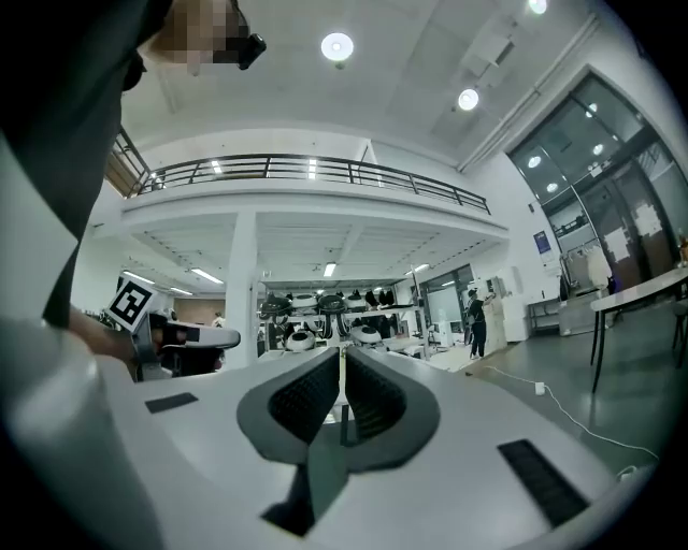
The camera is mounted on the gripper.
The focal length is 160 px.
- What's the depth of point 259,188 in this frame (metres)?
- Around 1.670 metres.
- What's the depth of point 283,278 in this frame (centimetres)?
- Close to 163.6 centimetres.
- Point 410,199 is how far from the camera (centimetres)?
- Looks like 214.0 centimetres.
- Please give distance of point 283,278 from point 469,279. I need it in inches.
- Around 202.1 inches, point to point.
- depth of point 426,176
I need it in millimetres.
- Somewhere near 3171 millimetres.
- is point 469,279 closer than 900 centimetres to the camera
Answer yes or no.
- yes
